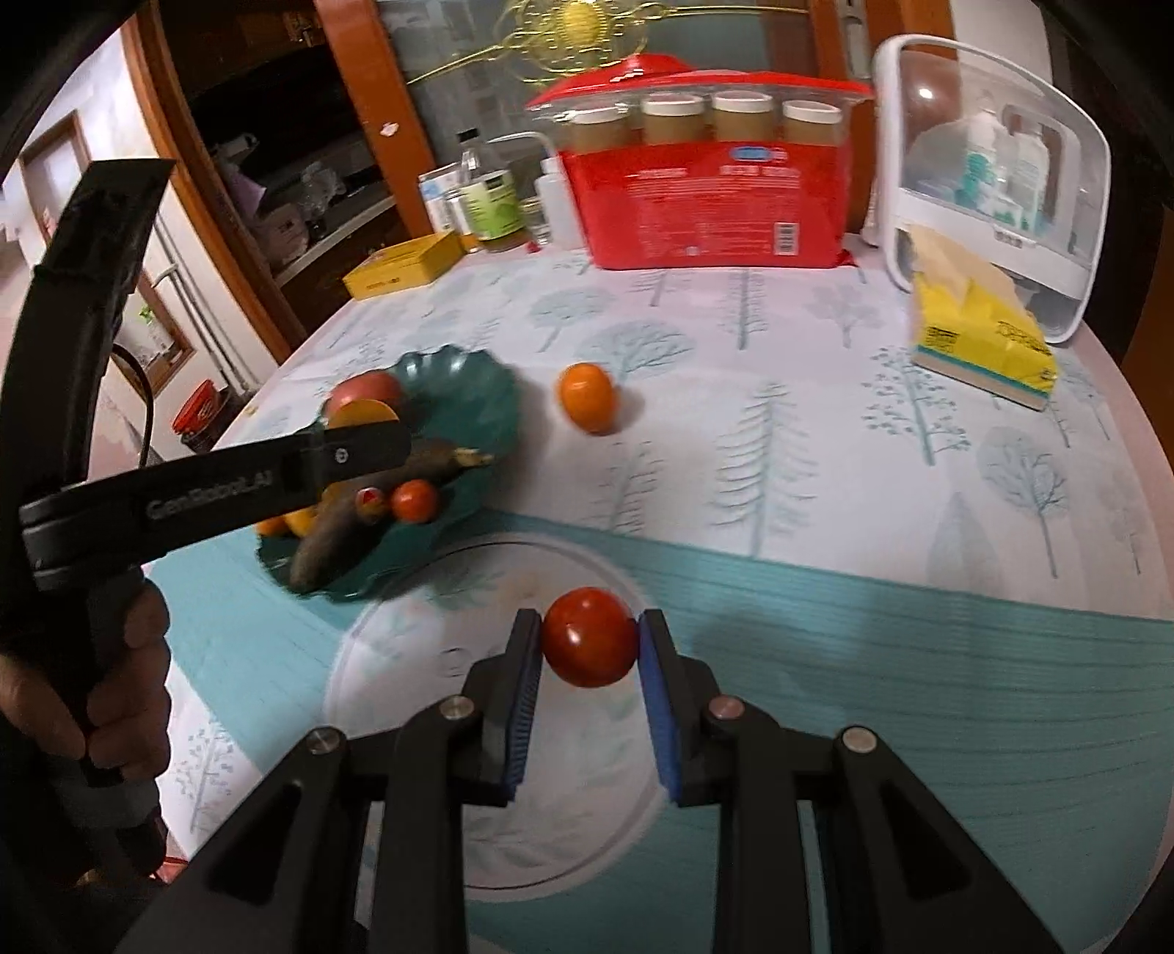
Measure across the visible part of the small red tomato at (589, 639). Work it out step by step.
Physical size ≈ 2.8 cm
Edges: (589, 586), (589, 688)
Size in the image = 688 - 586 = 102 px
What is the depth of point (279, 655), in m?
0.24
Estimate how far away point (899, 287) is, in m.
0.35
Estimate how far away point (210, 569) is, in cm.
31.6
